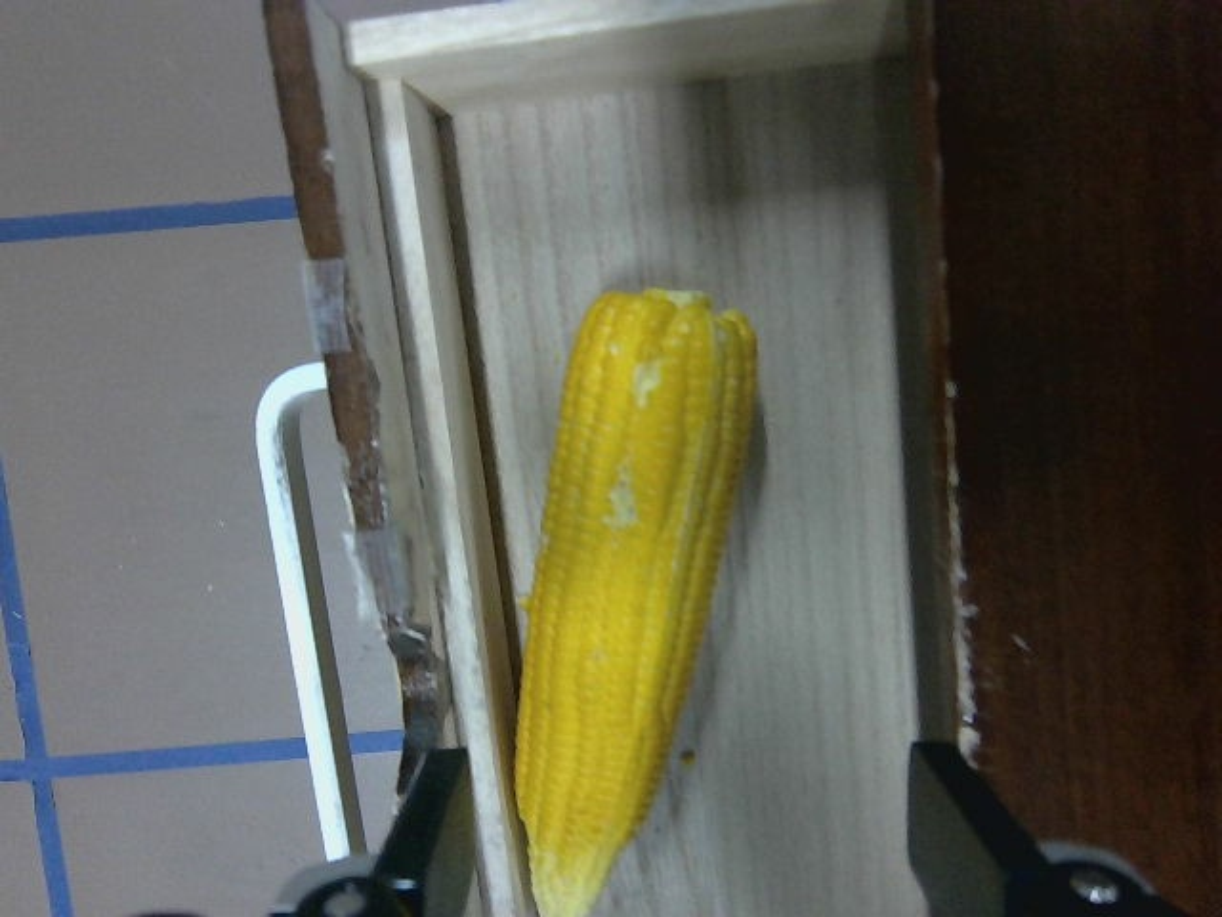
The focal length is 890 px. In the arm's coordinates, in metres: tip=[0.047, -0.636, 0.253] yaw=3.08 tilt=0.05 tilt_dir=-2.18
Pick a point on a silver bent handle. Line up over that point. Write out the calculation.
Silver bent handle: at (277, 421)
Going straight down, the gripper lands at: (655, 649)
Gap right in the image ≈ -0.104 m
Gap up in the image ≈ 0.065 m
Image right, in the arm's axes = (cos(yaw), sin(yaw)) = (cos(3.08), sin(3.08)) = (-0.998, 0.062)
Image up, in the arm's axes = (-sin(yaw), cos(yaw)) = (-0.062, -0.998)
Move = gap right × image right + gap up × image up = -0.104 × (-0.998, 0.062) + 0.065 × (-0.062, -0.998) = (0.100, -0.071) m
Target = tip + move = (0.047, -0.636) + (0.100, -0.071) = (0.147, -0.707) m
Length of the move = √(0.100² + (-0.071)²) = 0.123 m
Already lined up (within 0.02 m)? 0.123 ≥ 0.02, so no
